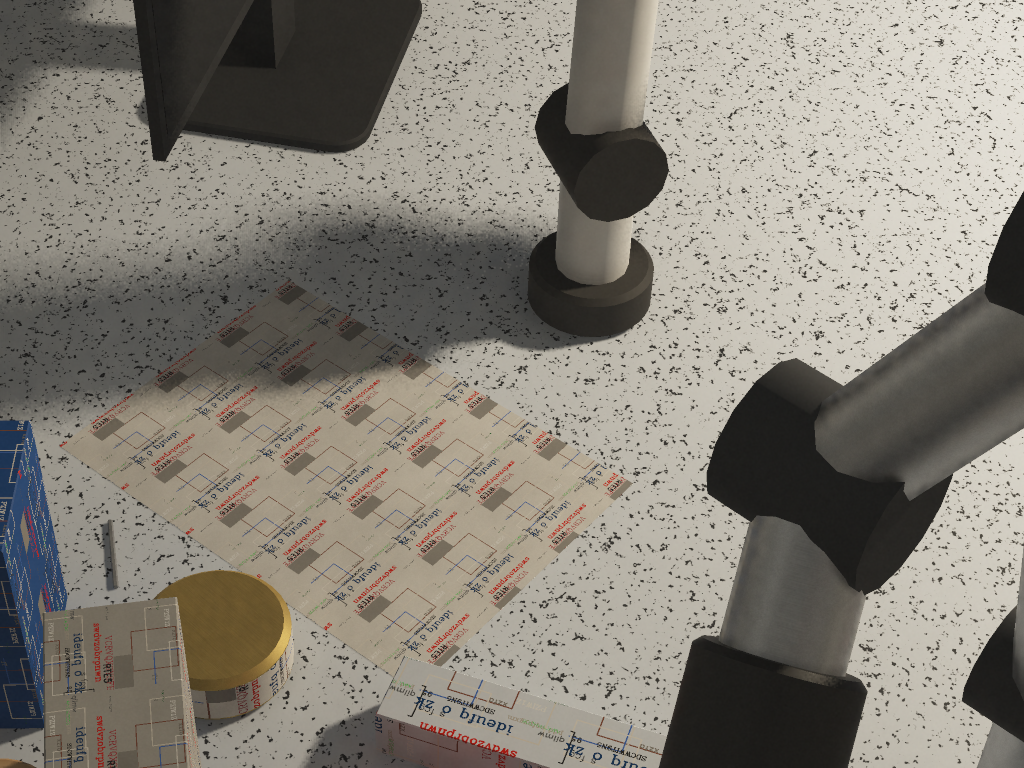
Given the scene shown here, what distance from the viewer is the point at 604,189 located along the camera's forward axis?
1.20 metres

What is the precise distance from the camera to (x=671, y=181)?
1409mm

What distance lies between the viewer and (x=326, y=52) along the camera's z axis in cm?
149.8

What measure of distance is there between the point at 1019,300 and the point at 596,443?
0.63 metres

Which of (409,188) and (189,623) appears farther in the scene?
(409,188)

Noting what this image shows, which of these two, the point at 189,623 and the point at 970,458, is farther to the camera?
the point at 189,623

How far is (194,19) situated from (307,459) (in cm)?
29.8

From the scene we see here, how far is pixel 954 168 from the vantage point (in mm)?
1432

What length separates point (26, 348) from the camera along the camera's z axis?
1.26 metres

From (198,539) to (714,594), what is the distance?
1.026 feet

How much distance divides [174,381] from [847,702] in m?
0.67

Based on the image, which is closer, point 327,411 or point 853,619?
point 853,619

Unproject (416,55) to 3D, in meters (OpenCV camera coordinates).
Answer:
(-0.077, -0.264, 1.516)

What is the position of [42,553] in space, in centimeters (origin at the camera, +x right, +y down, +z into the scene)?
(-25.8, 9.3, 103.5)

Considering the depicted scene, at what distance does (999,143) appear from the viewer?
4.777 feet

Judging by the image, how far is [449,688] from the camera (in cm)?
102.7

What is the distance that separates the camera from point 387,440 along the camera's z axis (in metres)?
1.21
